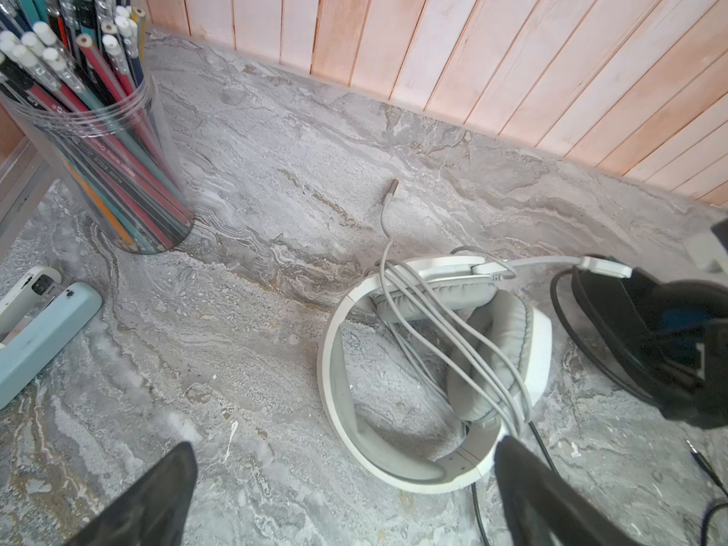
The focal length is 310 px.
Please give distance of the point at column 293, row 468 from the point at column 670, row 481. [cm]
~42.0 centimetres
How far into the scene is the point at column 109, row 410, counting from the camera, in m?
0.231 metres.
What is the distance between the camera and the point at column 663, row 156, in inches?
The depth is 23.9 inches.
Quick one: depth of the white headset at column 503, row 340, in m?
It's about 0.251 metres away.
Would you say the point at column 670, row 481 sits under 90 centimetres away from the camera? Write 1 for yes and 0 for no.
1
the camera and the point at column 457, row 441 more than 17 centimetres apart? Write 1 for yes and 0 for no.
1
